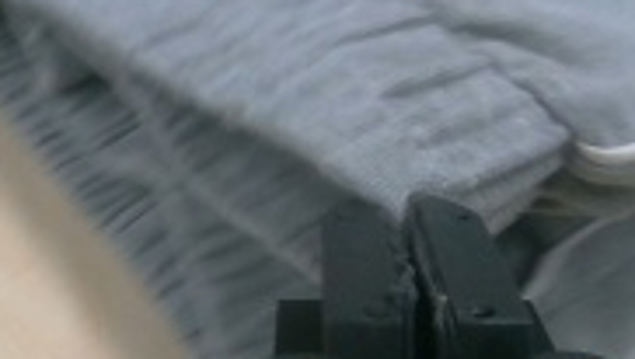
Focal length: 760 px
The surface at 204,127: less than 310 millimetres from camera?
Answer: Yes.
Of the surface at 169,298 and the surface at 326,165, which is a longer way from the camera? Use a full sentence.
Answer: Given the surface at 169,298 and the surface at 326,165, the farther one from the lens is the surface at 169,298.
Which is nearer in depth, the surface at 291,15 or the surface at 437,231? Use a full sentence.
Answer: The surface at 291,15 and the surface at 437,231 differ in depth, and the closer of them is the surface at 437,231.
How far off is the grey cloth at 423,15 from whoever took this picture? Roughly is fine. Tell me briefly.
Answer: The grey cloth at 423,15 sits 179 millimetres from the camera.
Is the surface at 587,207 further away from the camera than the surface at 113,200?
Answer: No.
